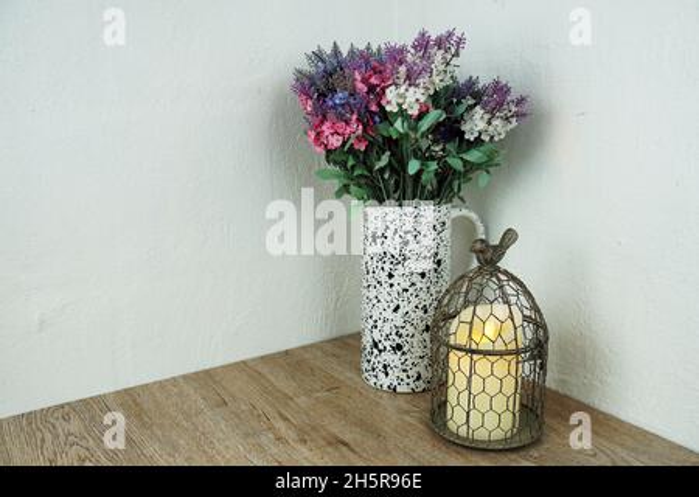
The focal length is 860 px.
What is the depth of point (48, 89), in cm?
106.9
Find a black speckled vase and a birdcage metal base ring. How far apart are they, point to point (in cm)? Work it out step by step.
Black speckled vase: at (404, 291), depth ≈ 113.3 cm
Birdcage metal base ring: at (513, 441), depth ≈ 101.8 cm
Difference across the image ≈ 21.1 cm
Depth difference = 113.3 - 101.8 = 11.5 cm
Straight-line distance = √(difference across the image² + depth difference²) = √(21.1² + 11.5²) = 24.0 cm
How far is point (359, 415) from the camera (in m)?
1.101
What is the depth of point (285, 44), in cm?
124.1
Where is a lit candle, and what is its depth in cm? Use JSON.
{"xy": [485, 373], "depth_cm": 100.7}
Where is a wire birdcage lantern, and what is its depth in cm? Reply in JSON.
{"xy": [488, 356], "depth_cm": 99.8}
